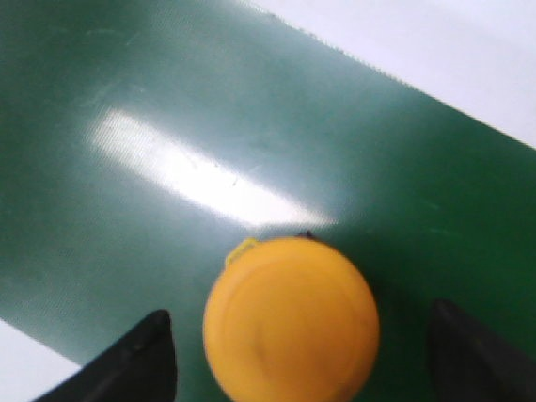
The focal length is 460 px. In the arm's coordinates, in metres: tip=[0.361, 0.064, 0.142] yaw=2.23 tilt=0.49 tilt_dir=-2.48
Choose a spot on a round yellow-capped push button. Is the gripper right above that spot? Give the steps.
Round yellow-capped push button: at (291, 328)
Going straight down, the gripper lands at: (309, 342)
Error right in the picture ≈ -0.004 m
Error up in the picture ≈ 0.004 m
Picture right, in the arm's axes = (cos(yaw), sin(yaw)) = (cos(2.23), sin(2.23)) = (-0.612, 0.790)
Picture up, in the arm's axes = (-sin(yaw), cos(yaw)) = (-0.790, -0.612)
Move = error right × picture right + error up × picture up = -0.004 × (-0.612, 0.790) + 0.004 × (-0.790, -0.612) = (-0.001, -0.006) m
Goal = tip + move = (0.361, 0.064) + (-0.001, -0.006) = (0.360, 0.058) m
Length of the move = √((-0.001)² + (-0.006)²) = 0.006 m
Lined up (within 0.02 m)? 0.006 < 0.02, so yes
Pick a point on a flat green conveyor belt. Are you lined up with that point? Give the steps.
Flat green conveyor belt: at (441, 206)
Going straight down, the gripper lands at: (309, 342)
Error right in the picture ≈ 0.050 m
Error up in the picture ≈ 0.041 m
Picture right, in the arm's axes = (cos(yaw), sin(yaw)) = (cos(2.23), sin(2.23)) = (-0.612, 0.790)
Picture up, in the arm's axes = (-sin(yaw), cos(yaw)) = (-0.790, -0.612)
Move = error right × picture right + error up × picture up = 0.050 × (-0.612, 0.790) + 0.041 × (-0.790, -0.612) = (-0.063, 0.014) m
Goal = tip + move = (0.361, 0.064) + (-0.063, 0.014) = (0.298, 0.078) m
Length of the move = √((-0.063)² + 0.014²) = 0.065 m
Lined up (within 0.02 m)? 0.065 ≥ 0.02, so no
